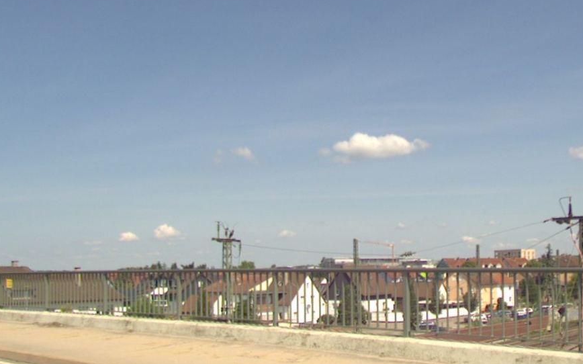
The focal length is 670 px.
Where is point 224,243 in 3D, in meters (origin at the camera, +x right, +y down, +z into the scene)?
(-3.64, 3.33, 37.14)

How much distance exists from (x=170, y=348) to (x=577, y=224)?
1895 cm

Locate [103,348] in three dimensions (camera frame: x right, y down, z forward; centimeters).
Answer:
(-291, 253, 1043)

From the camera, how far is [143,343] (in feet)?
36.2

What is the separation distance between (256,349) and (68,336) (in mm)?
4791

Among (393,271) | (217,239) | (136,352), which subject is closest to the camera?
(393,271)

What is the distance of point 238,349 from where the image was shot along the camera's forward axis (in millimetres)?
9726

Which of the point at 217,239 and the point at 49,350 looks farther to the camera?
the point at 217,239

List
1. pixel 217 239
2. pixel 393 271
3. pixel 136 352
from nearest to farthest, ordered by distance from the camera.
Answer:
1. pixel 393 271
2. pixel 136 352
3. pixel 217 239

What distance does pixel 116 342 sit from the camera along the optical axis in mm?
11205

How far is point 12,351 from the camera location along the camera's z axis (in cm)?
1047

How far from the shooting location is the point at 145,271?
1282 cm

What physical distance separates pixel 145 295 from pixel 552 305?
8.00m

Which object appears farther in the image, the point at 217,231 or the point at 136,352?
the point at 217,231

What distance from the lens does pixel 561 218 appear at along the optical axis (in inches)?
988

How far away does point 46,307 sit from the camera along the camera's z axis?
1545cm

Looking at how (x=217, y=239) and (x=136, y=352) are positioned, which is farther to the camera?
(x=217, y=239)

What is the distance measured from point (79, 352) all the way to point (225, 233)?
28.5 m

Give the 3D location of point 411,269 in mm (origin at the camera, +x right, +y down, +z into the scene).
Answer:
(1551, 1101, 8500)

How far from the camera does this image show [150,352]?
31.8 feet

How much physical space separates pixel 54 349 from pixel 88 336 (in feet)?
7.14

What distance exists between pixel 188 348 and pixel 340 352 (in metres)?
2.49

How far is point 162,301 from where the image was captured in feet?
40.5
